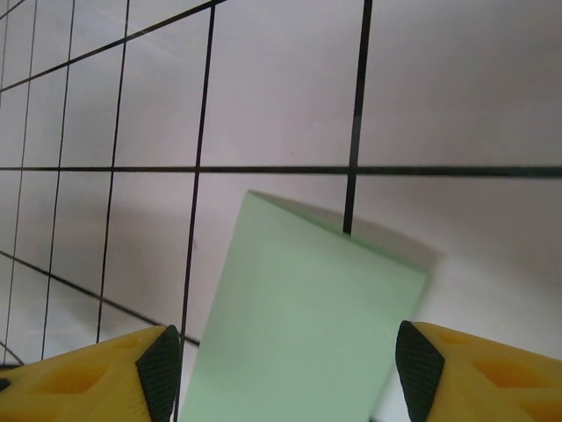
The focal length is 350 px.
Prompt: How far ahead of your fingertips is the pale green paper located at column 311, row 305, counting only the way the gripper faces?
Response: 2.1 inches.

Prompt: Is my end effector aligned on the pale green paper inside 0.7 inches?
Response: No.

